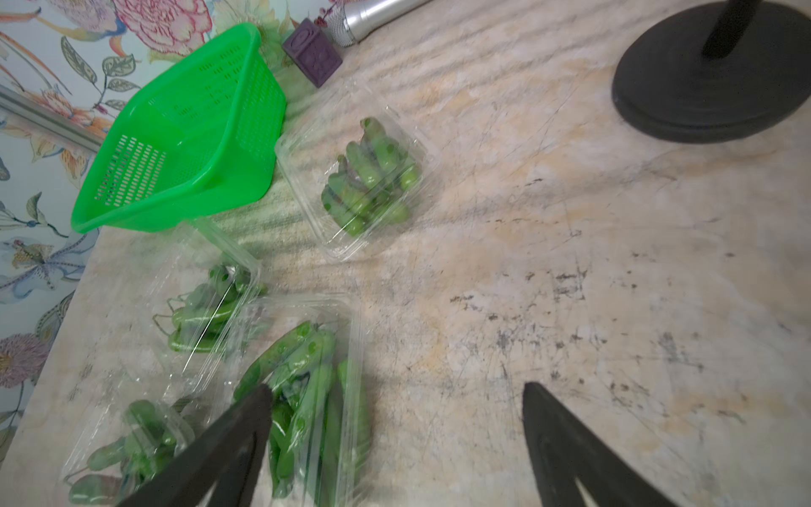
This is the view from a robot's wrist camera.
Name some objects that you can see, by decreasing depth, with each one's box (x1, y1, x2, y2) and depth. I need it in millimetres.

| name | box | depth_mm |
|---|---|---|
| green plastic basket | [71, 23, 286, 233] | 562 |
| dark purple box | [283, 19, 342, 87] | 418 |
| green chili pepper | [360, 117, 386, 140] | 316 |
| green chili pepper | [171, 301, 237, 328] | 309 |
| clear plastic container | [275, 79, 440, 261] | 299 |
| green chili pepper | [346, 142, 384, 189] | 297 |
| green chili pepper | [168, 330, 220, 353] | 294 |
| green chili pepper | [327, 174, 371, 216] | 291 |
| green chili pepper | [87, 437, 127, 471] | 288 |
| green chili pepper | [321, 186, 366, 237] | 286 |
| clear plastic container | [53, 370, 201, 506] | 281 |
| green chili pepper | [233, 321, 315, 402] | 255 |
| clear plastic container | [218, 294, 371, 507] | 251 |
| green chili pepper | [265, 328, 335, 398] | 251 |
| green chili pepper | [270, 403, 293, 448] | 238 |
| green chili pepper | [277, 362, 333, 477] | 231 |
| green chili pepper | [337, 360, 371, 481] | 229 |

